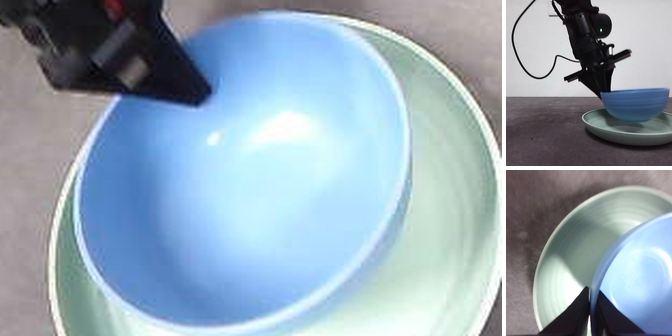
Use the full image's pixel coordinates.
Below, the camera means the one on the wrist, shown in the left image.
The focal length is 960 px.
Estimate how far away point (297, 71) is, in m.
0.405
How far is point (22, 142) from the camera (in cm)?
50.0
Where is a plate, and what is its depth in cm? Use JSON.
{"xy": [451, 251], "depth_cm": 39.4}
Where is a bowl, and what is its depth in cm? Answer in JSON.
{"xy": [251, 170], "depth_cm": 41.5}
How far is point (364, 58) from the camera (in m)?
0.376
